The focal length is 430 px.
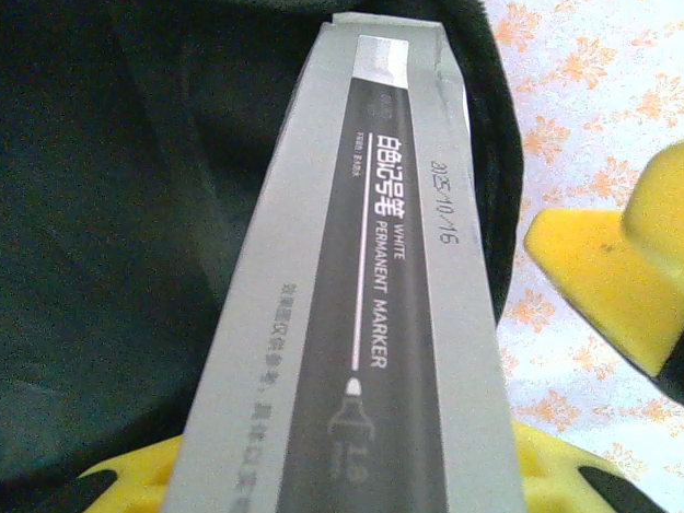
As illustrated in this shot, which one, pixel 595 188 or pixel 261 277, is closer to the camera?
pixel 261 277

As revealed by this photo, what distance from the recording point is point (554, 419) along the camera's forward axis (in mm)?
577

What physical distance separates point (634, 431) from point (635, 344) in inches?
19.95

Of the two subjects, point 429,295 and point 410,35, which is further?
point 410,35

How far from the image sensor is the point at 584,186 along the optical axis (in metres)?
0.512

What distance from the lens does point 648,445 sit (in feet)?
1.717

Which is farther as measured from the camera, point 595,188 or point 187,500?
point 595,188

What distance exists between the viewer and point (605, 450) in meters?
0.549

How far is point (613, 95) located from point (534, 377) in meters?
0.362

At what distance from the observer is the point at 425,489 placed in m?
0.052

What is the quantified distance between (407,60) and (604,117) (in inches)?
19.20

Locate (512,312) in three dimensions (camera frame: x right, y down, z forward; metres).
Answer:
(0.232, 0.076, 0.583)

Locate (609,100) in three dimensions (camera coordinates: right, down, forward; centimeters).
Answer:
(30.2, -17.7, 48.5)

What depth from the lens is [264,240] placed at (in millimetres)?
70

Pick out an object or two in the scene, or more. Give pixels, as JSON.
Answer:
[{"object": "grey marker box", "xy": [366, 291]}]

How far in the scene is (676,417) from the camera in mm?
503

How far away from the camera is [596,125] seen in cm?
49.5
